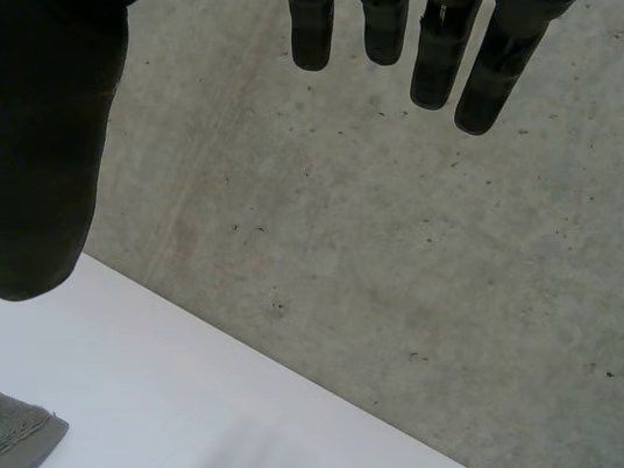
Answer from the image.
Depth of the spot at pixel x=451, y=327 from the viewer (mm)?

About 641 millimetres

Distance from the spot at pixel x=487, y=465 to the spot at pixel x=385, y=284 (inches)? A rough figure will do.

About 11 inches

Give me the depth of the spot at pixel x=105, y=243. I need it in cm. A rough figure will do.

About 72 centimetres

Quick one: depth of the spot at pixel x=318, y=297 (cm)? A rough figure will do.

About 67 centimetres

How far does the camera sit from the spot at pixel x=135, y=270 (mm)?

About 714 millimetres

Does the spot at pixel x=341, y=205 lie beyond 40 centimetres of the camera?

Yes

